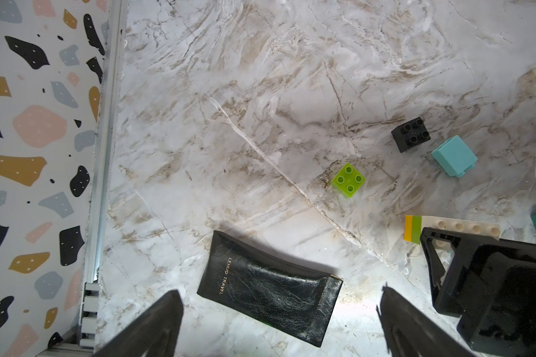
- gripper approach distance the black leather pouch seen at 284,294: 4.1 inches
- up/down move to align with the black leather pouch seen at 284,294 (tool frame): down: 5.5 inches
